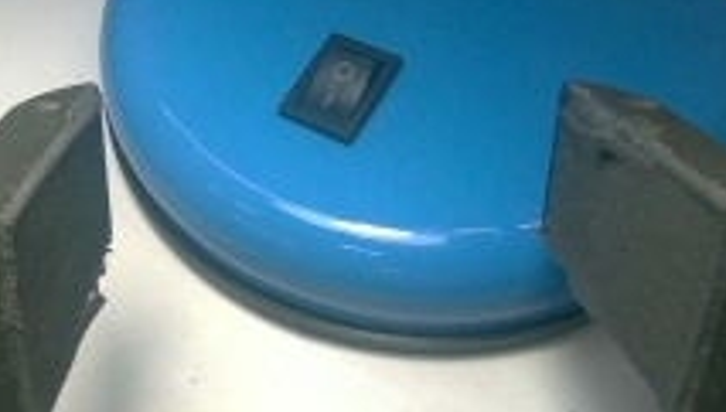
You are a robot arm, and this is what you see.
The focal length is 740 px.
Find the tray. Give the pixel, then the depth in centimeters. Can't see any tray.
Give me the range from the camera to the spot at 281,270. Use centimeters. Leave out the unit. 13.0
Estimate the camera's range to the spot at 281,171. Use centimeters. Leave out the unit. 12.9
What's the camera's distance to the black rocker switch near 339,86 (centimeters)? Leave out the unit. 13.6
